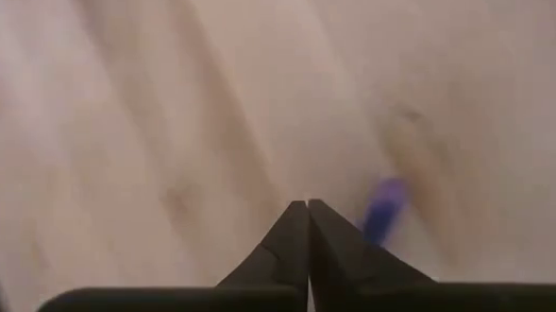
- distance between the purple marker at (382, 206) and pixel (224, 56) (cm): 8.3
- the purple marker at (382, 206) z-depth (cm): 12.1
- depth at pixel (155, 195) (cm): 15.7
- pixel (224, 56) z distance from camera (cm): 13.7
